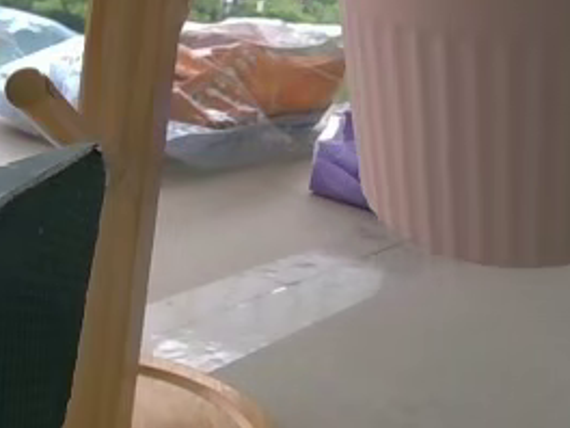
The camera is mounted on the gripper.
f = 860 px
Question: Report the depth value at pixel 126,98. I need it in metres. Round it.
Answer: 0.23 metres

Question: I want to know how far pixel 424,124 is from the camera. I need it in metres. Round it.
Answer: 0.19 metres

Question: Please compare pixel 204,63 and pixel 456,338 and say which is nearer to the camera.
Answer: Pixel 456,338

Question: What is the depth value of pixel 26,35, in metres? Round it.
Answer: 0.64 metres

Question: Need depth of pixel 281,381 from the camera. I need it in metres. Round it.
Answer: 0.37 metres

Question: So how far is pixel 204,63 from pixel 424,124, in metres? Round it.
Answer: 0.46 metres

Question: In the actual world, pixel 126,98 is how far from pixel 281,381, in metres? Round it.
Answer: 0.17 metres

